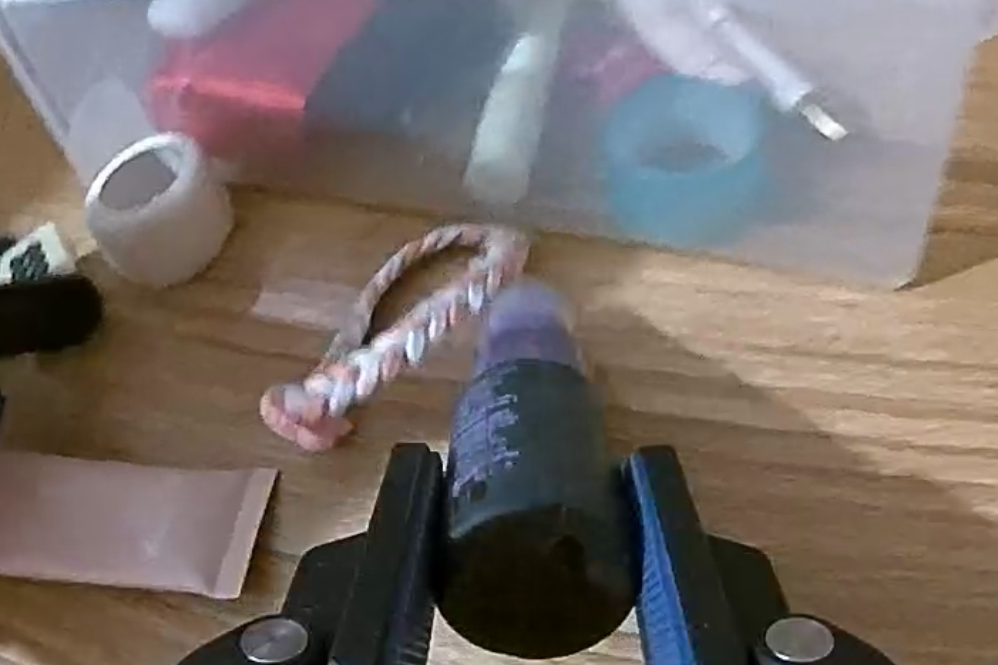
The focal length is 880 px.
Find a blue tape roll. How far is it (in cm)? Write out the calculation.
Position in the image: (685, 170)
Endpoints: (603, 162), (765, 159)
Size in the image = √((765 − 603)² + (162 − 159)²) = 162 px
Actual size ≈ 3.5 cm
Depth = focal length × actual size / size in the image = 880 × 3.5 / 162 = 19.0 cm
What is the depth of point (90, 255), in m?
0.24
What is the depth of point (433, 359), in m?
0.19
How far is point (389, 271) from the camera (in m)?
0.21
